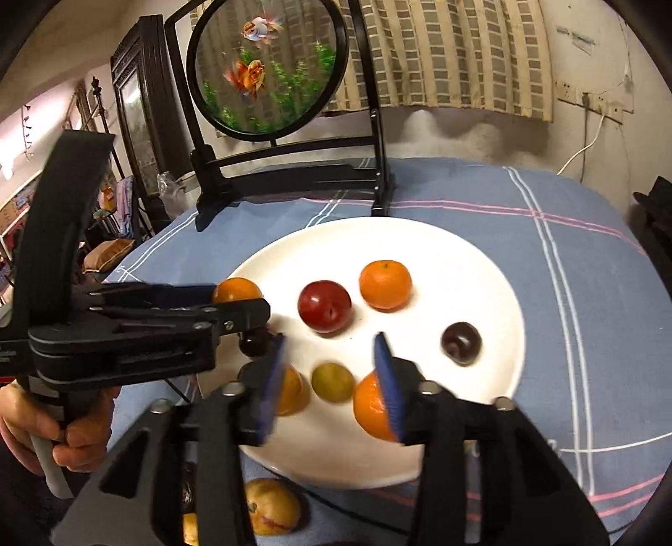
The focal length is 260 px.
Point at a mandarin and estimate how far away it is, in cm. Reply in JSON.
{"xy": [385, 284], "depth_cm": 19.7}
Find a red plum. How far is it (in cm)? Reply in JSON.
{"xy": [324, 305], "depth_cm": 18.6}
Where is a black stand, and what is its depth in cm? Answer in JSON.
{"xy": [269, 67], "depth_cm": 28.2}
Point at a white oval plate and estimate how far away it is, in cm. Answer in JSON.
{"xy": [496, 277], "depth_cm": 18.3}
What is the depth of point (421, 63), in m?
0.594
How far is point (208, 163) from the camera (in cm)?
42.8
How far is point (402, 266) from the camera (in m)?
0.205
